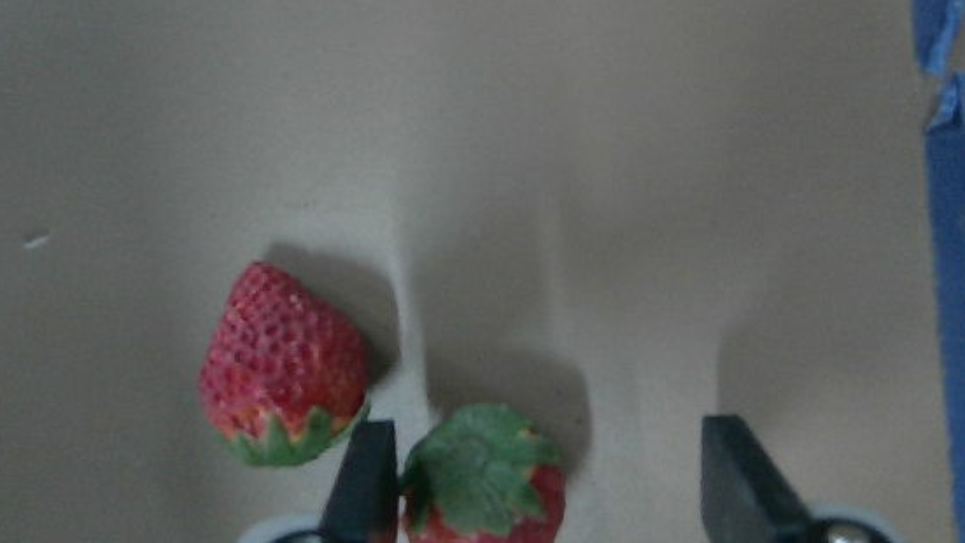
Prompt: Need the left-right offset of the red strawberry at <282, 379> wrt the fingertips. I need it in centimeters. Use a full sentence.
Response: The left/right gap between the gripper fingers and the red strawberry at <282, 379> measures 5 centimeters left.

